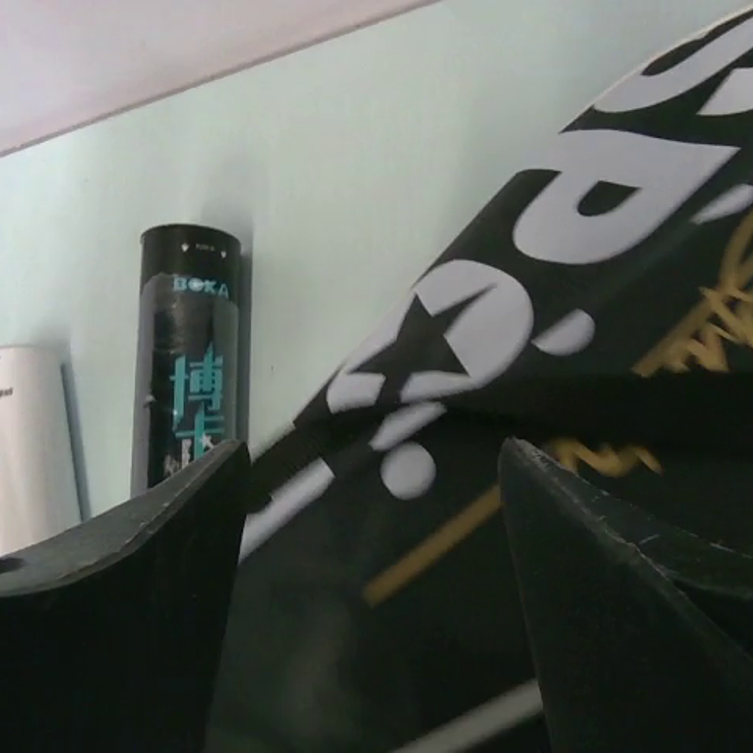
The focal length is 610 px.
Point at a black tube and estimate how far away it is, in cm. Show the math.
Position in the image: (189, 305)
Edge pixels: (136, 358), (237, 362)
Span in pixels = sqrt((237 - 136)**2 + (362 - 358)**2) = 101 px
Physical span ~ 6.4 cm
Depth = focal length * physical span / span in pixels = 610 * 6.4 / 101 = 38.7 cm
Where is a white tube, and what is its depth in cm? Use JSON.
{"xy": [29, 505], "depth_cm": 46.3}
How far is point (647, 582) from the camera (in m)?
0.067
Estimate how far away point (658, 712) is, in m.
0.068
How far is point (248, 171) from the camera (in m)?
0.460
